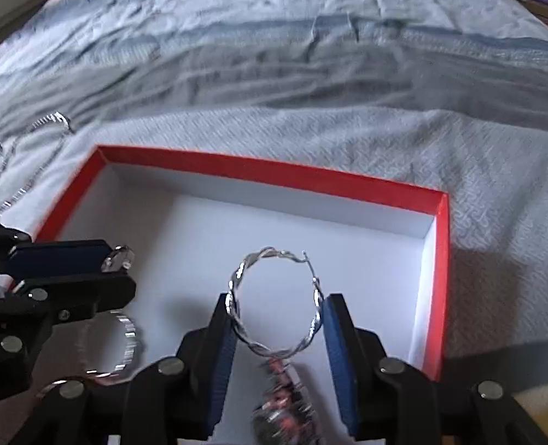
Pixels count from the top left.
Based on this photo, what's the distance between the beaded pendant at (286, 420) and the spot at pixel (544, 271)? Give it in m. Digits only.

0.154

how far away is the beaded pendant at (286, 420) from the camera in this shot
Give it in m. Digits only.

0.118

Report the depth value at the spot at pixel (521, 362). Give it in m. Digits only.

0.115

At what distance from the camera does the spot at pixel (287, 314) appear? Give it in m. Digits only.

0.156

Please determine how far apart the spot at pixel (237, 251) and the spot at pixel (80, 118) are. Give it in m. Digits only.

0.259

